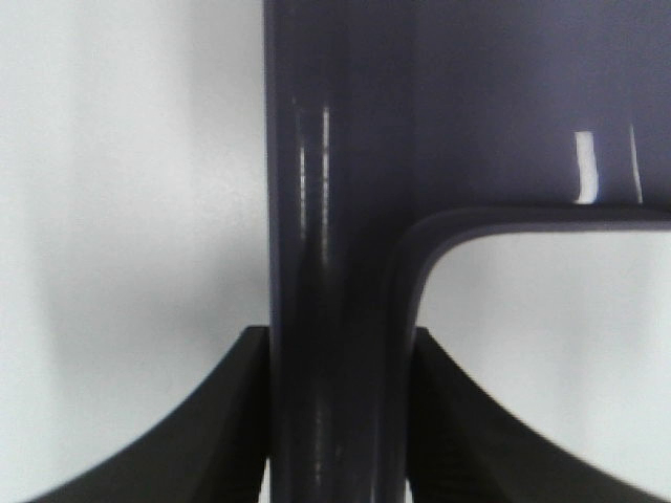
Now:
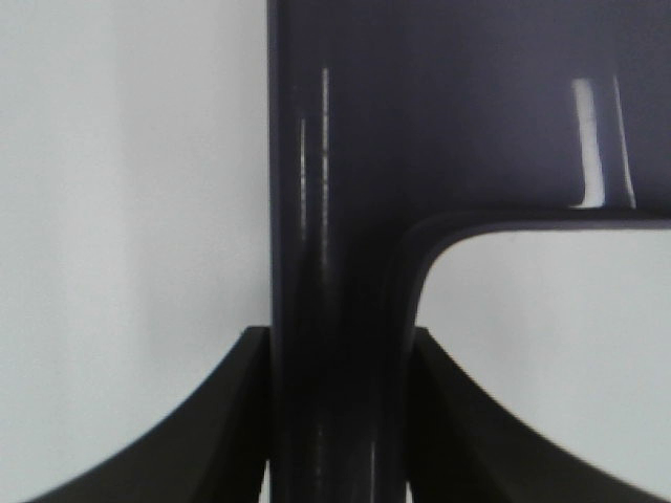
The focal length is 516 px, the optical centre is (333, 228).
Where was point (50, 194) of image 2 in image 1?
out of view
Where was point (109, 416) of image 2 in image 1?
[21, 422]
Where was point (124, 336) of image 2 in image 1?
[36, 313]
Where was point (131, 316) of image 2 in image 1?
[46, 285]
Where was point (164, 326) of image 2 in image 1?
[95, 301]
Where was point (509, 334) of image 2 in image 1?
[599, 332]
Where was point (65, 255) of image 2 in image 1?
out of view
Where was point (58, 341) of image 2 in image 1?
out of view
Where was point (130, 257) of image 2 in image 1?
[40, 196]
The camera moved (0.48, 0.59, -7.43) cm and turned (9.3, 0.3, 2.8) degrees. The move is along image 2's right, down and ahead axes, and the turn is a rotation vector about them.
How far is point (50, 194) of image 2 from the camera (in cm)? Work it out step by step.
In image 1: out of view, so can't triangulate
Depth by eye ≈ 20.8 cm
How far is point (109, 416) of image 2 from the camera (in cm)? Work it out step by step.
In image 1: (21, 422)
Lens distortion: small
Without the rotation = (21, 422) rotated by (-9.3, -0.3, -2.8) degrees = (4, 543)
Disparity in y = 543 - 416 = 127 px
Pixels from centre = 543 - 228 = 315 px
Depth = (focal length · move down - pixels from centre · move ahead) / disparity = (516 · 0.59 - 315 · (-7.43)) / 127 = (304.44 - (-2340.45)) / 127 = 2644.89 / 127 = 20.8 cm
